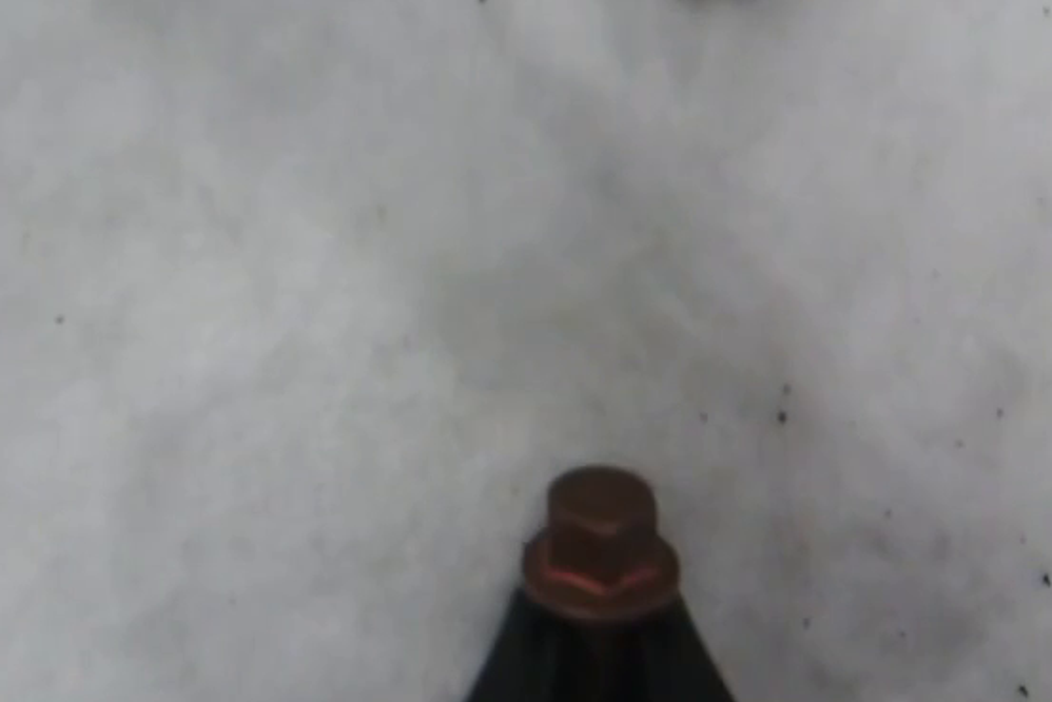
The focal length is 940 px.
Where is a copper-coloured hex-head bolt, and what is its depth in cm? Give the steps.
Location: (596, 567)
Edges: (601, 467), (601, 623)
Span in pixels = 623 - 467 = 156 px
Real span ≈ 1.7 cm
Distance from the camera = focal length · real span / span in pixels = 940 · 1.7 / 156 = 10.2 cm
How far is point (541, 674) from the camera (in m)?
0.095
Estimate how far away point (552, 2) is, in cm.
11.0
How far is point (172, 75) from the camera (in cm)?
10.7
